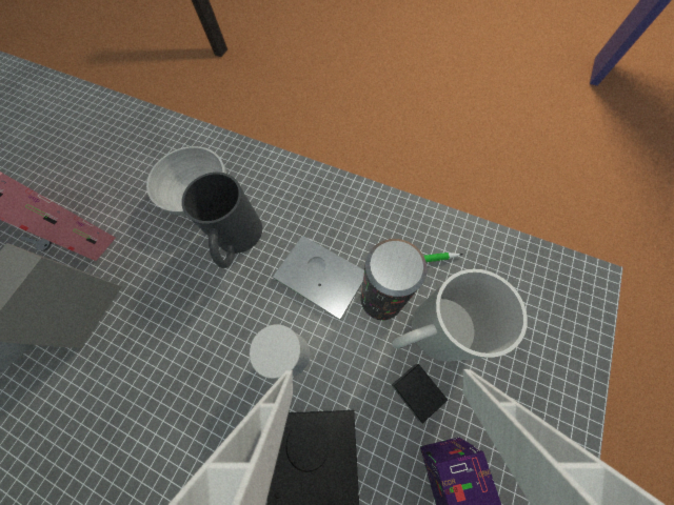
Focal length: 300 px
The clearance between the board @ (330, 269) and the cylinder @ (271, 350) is 4 centimeters.
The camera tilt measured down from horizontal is 68°.
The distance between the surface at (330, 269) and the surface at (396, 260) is 15 centimeters.
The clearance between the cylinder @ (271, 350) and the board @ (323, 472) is 4 centimeters.
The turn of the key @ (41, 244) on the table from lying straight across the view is 27°.
